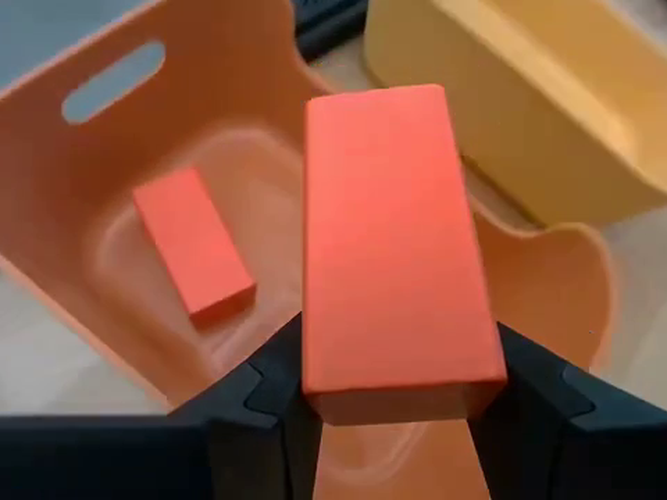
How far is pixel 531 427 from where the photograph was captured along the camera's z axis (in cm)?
6.5

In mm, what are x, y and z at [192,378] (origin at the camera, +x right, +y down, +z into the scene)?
(-60, 54, 191)

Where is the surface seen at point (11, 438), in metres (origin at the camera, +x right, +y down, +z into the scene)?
(-0.025, 0.015, 0.036)

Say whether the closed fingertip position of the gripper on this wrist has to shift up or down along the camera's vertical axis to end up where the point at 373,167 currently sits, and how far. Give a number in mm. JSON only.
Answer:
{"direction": "up", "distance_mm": 36}

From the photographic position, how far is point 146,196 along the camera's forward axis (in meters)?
0.188

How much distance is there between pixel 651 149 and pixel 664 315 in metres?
0.107

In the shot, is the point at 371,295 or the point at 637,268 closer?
the point at 371,295

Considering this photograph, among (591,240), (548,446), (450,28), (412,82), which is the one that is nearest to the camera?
(548,446)

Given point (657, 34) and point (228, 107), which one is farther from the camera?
point (657, 34)

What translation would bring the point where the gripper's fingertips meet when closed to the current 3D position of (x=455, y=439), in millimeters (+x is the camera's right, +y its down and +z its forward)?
(38, 61, 80)

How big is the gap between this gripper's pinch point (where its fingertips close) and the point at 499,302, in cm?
12.5

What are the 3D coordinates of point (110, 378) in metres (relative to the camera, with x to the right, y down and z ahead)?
(-0.094, 0.054, 0.192)

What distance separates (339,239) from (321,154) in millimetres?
19

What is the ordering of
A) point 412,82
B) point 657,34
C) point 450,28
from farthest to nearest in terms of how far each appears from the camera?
point 657,34
point 412,82
point 450,28

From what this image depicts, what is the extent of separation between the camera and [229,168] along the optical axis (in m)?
0.233

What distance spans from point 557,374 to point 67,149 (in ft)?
0.582

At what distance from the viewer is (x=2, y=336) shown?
19.0 centimetres

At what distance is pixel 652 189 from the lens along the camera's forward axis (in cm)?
18.9

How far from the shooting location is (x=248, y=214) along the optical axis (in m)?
0.227

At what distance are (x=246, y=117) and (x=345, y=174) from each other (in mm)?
165

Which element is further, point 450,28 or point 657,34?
point 657,34

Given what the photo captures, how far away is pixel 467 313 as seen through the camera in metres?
0.071

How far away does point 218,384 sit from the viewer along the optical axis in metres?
0.069

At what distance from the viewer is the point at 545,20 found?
0.297 metres

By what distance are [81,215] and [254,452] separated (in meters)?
0.178

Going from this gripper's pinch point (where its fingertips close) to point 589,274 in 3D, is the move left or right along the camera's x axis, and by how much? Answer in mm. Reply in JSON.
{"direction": "right", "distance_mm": 85}

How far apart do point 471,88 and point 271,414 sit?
207mm
